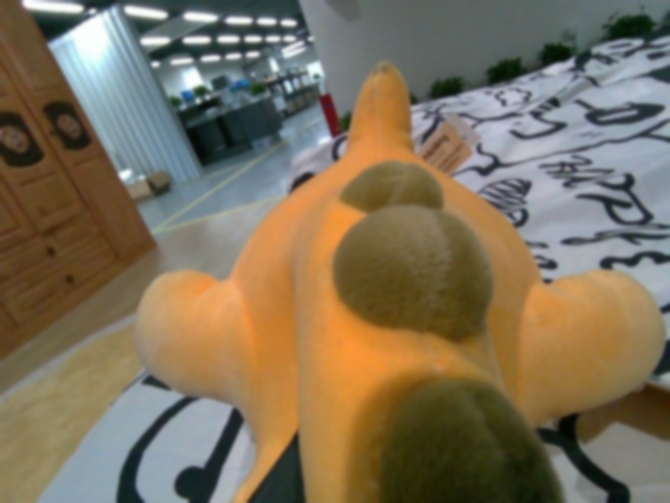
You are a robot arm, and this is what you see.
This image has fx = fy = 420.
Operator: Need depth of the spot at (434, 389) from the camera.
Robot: The camera is separated from the spot at (434, 389) by 0.064 metres.
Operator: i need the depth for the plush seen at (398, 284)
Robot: From where the picture was taken, the plush seen at (398, 284) is about 0.066 metres away.
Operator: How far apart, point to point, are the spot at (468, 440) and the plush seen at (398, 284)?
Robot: In the real scene, the spot at (468, 440) and the plush seen at (398, 284) are separated by 0.025 metres, point to point.
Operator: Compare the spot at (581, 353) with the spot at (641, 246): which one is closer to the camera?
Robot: Between the spot at (581, 353) and the spot at (641, 246), the one more in the foreground is the spot at (581, 353).
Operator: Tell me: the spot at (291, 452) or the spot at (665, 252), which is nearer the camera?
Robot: Of the two, the spot at (291, 452) and the spot at (665, 252), the one nearest the camera is the spot at (291, 452).
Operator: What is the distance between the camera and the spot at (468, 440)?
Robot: From the lens, the spot at (468, 440) is about 0.059 metres away.
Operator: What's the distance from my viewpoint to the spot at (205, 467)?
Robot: From the lens, the spot at (205, 467) is about 0.231 metres away.
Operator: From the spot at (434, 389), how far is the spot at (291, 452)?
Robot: distance from the spot at (434, 389) to the spot at (291, 452) is roughly 0.033 metres
